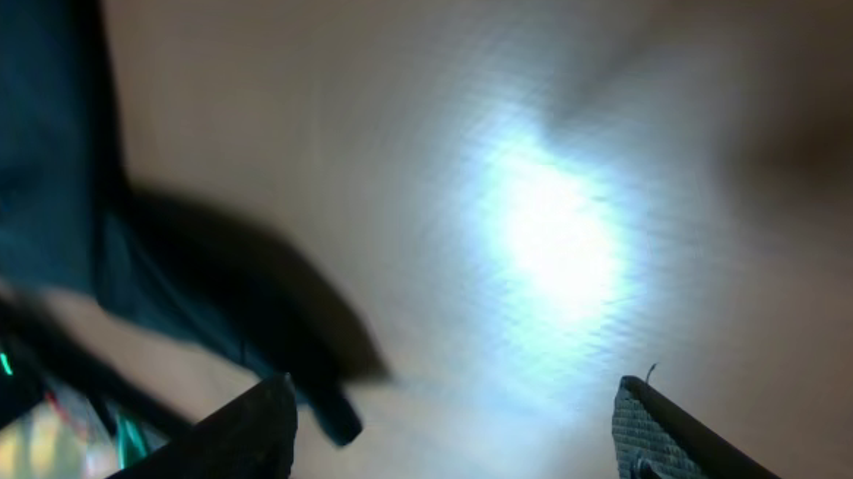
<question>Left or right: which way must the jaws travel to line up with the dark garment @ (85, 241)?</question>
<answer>Left.</answer>
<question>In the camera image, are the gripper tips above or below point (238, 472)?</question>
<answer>Above.</answer>
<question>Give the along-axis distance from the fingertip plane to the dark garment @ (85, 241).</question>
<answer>0.166 metres.</answer>
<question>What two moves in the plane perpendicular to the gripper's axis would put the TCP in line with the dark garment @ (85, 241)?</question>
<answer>Left: 0.210 metres / down: 0.040 metres.</answer>
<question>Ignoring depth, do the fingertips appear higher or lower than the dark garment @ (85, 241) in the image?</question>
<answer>Lower.</answer>
